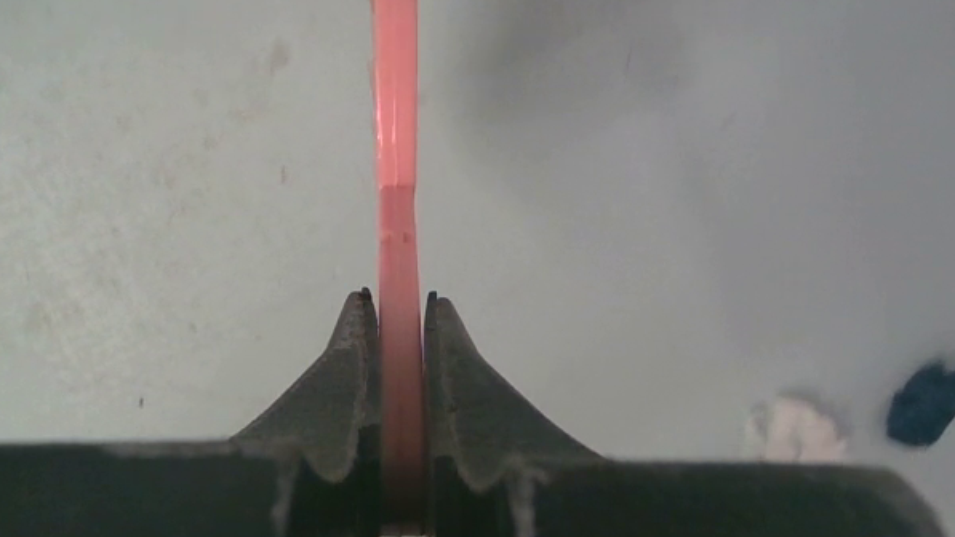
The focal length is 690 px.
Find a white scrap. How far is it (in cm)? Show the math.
Position in the image: (795, 435)
Edges: (746, 429), (840, 429)
Apparent size = 840 − 746 = 94 px
Actual size ≈ 5.7 cm
Depth = focal length × actual size ÷ apparent size = 690 × 5.7 ÷ 94 = 41.8 cm
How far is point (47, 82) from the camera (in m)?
0.310
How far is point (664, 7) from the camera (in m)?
0.345
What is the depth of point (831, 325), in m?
0.403
